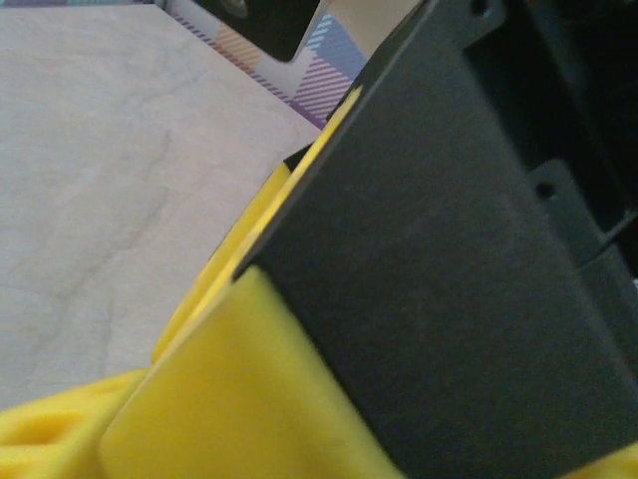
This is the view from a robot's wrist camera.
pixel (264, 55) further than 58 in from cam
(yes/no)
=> No
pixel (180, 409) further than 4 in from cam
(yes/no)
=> No
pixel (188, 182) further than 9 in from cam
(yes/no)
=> Yes
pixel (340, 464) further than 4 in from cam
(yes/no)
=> No
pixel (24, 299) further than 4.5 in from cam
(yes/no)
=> Yes
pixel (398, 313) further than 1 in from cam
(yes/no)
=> Yes
